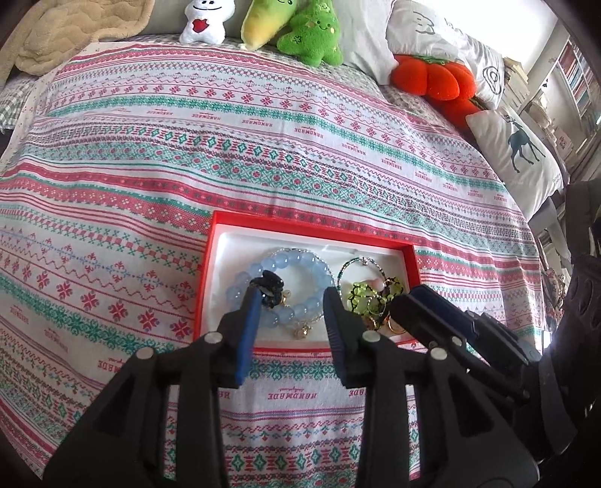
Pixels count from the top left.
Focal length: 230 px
1. how much further is the spot at pixel [330, 128] than the spot at pixel [447, 284] from the cam
Use cm.
5.0 centimeters.
2. quick q: the spot at pixel [392, 257] farther from cam than the spot at pixel [299, 305]?
Yes.
3. i need the depth for the spot at pixel [384, 367]
Use cm.
6.3 centimeters.
4. What's the distance between the spot at pixel [125, 282] and the spot at pixel [149, 372] in cm?
12.7 centimeters.
5. I'd like to know the distance between the spot at pixel [392, 257] and the spot at pixel [330, 128]. Use cm.
20.6 centimeters.
